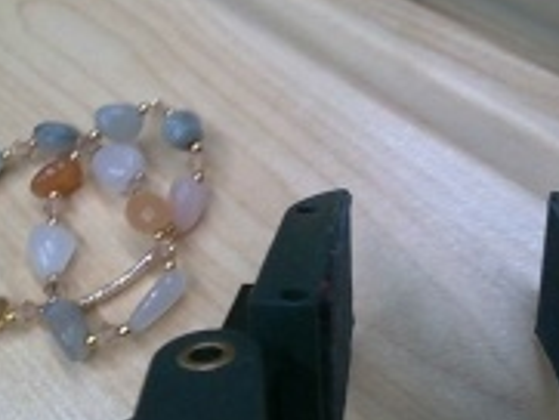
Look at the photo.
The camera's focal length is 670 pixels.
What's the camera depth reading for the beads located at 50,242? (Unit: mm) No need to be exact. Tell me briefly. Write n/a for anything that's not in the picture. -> About 136mm from the camera.
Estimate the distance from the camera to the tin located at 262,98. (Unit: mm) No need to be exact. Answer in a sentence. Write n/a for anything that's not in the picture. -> n/a
